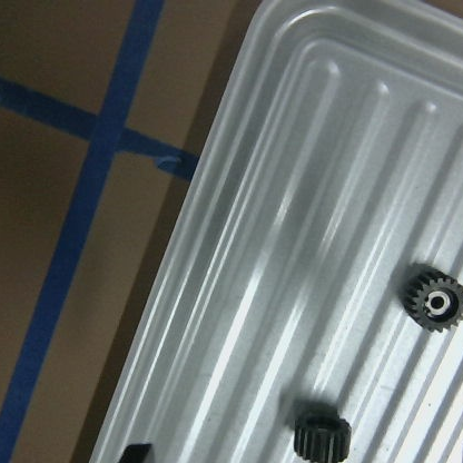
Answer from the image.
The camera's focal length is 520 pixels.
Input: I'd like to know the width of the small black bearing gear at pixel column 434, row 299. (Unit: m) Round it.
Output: It measures about 0.02 meters.
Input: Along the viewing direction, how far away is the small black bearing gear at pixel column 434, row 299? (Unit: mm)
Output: It's 196 millimeters away.
